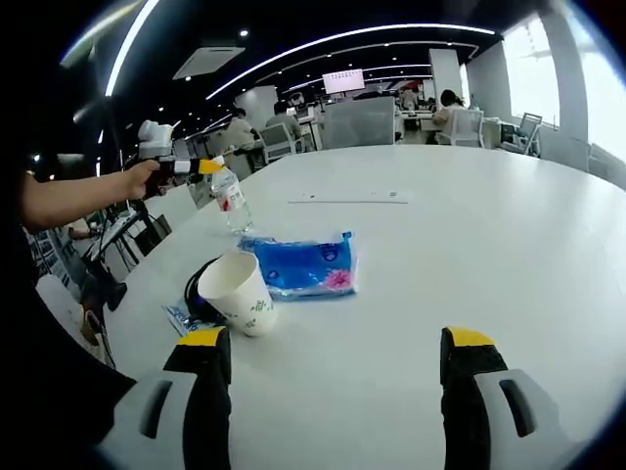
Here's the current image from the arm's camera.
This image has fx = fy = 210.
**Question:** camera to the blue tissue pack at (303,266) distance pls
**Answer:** 27.5 centimeters

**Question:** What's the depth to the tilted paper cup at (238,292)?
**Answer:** 18.0 centimeters

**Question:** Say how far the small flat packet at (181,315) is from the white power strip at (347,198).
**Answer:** 40.7 centimeters

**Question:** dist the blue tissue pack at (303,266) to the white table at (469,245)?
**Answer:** 25.2 centimeters

